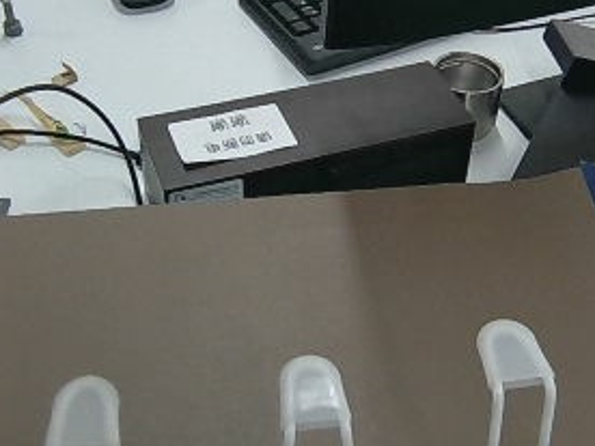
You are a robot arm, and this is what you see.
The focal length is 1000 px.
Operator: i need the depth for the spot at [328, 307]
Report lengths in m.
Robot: 0.531
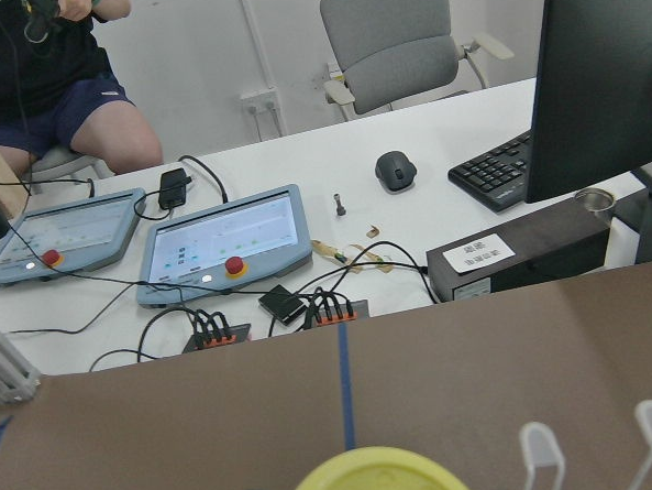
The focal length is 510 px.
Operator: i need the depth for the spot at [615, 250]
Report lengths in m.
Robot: 0.712
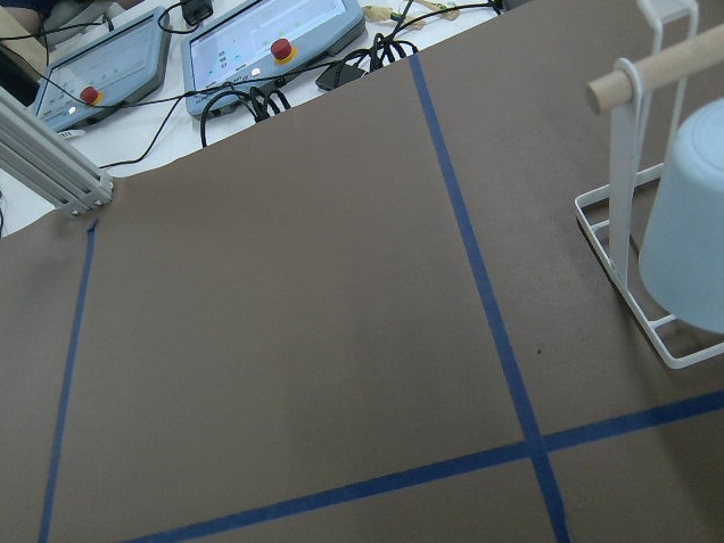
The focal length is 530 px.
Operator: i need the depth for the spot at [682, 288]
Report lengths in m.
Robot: 0.236
